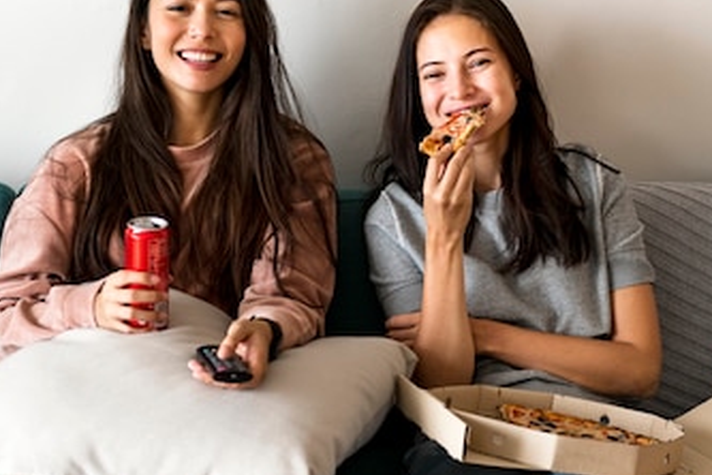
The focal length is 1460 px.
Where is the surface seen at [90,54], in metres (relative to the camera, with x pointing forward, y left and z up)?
(2.63, 0.48, 0.33)

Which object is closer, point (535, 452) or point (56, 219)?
point (535, 452)

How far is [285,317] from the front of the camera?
219 cm

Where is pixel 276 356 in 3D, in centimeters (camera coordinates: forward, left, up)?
(212, 11, -17)

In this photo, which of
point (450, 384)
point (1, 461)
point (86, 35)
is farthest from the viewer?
point (86, 35)

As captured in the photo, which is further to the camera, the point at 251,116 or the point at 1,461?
the point at 251,116

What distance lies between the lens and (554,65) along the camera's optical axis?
108 inches

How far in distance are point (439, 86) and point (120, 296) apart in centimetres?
64

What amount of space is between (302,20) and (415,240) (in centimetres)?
55

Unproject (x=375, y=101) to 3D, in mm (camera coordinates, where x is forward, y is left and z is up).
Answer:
(2709, -35, 249)

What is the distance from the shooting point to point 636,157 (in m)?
2.80

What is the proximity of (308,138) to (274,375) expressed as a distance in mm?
546

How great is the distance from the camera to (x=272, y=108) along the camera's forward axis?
2.37 metres

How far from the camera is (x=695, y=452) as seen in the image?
208 centimetres

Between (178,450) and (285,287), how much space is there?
47 centimetres

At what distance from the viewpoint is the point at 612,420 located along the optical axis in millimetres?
2076

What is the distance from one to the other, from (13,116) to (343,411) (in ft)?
3.33

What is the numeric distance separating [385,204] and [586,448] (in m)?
0.65

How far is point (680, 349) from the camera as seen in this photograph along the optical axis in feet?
8.13

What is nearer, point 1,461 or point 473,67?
point 1,461

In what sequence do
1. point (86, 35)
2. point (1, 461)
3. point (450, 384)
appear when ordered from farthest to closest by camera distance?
point (86, 35), point (450, 384), point (1, 461)

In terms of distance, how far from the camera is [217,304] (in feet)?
7.64

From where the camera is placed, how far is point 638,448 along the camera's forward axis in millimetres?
1861
